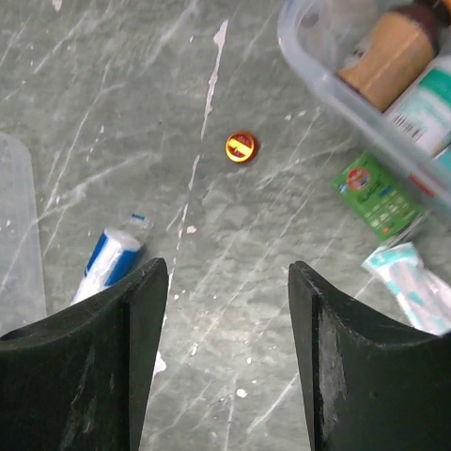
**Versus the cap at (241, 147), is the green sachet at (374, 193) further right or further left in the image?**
right

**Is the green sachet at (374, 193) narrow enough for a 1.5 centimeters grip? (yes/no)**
no

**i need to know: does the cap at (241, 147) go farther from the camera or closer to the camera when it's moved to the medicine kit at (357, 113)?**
closer

